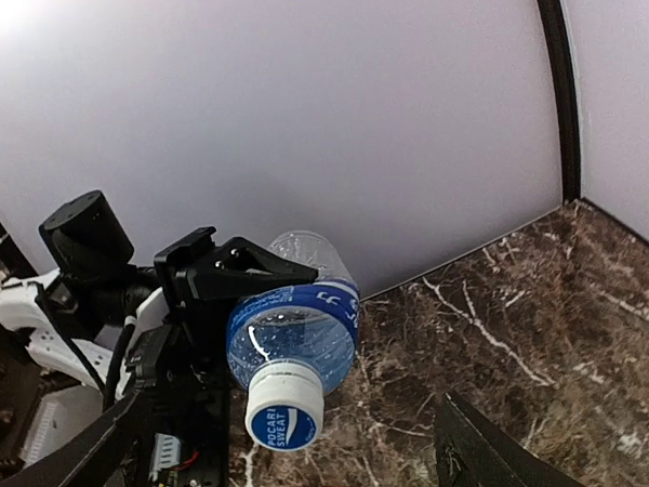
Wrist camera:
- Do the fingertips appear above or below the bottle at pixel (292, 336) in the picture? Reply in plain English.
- In the picture, the fingertips are below the bottle at pixel (292, 336).
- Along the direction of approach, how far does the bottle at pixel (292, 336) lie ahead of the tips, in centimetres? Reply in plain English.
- I'd say 6.9 cm.
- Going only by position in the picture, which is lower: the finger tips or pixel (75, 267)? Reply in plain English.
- In the picture, the finger tips appear lower than pixel (75, 267).
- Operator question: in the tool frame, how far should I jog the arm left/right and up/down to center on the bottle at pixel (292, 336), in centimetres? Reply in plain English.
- The sideways and vertical offset from the gripper's axis to the bottle at pixel (292, 336) is 0.1 cm to the left and 3.1 cm down.
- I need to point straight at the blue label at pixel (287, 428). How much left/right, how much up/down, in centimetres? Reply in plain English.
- About 0.3 cm to the left and 3.5 cm down.
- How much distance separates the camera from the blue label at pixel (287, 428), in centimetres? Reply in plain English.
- That's 12.7 cm.
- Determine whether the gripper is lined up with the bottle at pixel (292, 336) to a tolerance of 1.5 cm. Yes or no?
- no
